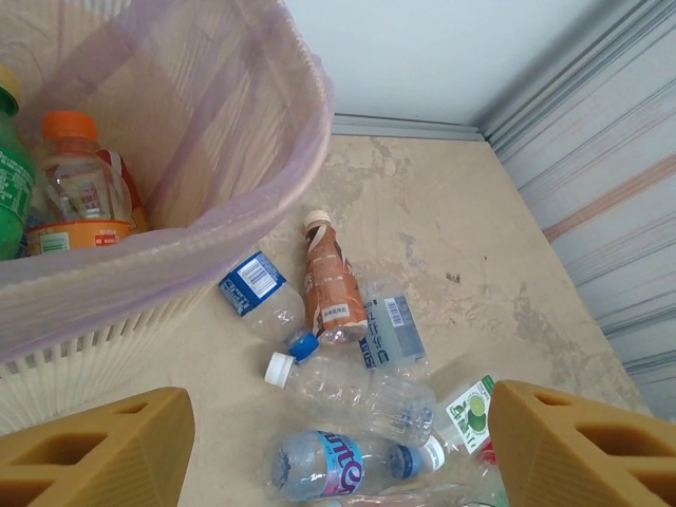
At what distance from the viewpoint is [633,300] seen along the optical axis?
77.0 cm

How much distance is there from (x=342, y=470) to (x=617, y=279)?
28.25 inches

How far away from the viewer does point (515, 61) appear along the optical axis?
2.710 ft

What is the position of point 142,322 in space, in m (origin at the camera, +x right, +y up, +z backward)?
(-0.083, -0.031, -0.178)

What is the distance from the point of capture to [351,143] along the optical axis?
2.158ft

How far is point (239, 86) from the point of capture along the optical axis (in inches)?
8.39

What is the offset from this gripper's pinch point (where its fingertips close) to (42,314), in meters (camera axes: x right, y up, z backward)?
(-0.072, 0.019, -0.006)

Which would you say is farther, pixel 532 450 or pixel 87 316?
pixel 87 316

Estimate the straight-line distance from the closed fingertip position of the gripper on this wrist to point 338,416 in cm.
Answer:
31.1

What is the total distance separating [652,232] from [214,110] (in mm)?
815

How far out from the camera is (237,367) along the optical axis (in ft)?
1.31

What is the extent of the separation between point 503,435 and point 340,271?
360mm

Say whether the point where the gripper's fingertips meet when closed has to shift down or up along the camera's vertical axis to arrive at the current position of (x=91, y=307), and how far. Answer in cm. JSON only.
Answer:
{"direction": "up", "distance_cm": 1.9}

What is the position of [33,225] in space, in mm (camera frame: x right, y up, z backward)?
(-190, 16, -257)

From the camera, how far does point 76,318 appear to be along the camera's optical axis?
11.6 cm

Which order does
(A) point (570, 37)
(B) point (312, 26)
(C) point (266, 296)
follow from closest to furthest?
(C) point (266, 296) < (B) point (312, 26) < (A) point (570, 37)

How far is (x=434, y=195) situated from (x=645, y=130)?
402 millimetres

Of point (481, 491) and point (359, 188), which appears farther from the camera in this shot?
point (359, 188)

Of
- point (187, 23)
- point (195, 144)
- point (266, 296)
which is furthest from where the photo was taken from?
point (266, 296)

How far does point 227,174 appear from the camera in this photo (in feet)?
0.77

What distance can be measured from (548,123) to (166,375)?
856mm

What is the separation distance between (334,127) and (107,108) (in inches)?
15.54

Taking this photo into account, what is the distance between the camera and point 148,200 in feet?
1.10

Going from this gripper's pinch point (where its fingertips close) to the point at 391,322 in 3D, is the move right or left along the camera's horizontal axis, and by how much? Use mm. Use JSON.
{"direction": "right", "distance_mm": 62}

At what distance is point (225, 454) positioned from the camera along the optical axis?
359 mm

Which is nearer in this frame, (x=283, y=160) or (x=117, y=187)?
(x=283, y=160)

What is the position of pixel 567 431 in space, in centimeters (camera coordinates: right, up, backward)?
(3.9, -3.0, -6.7)
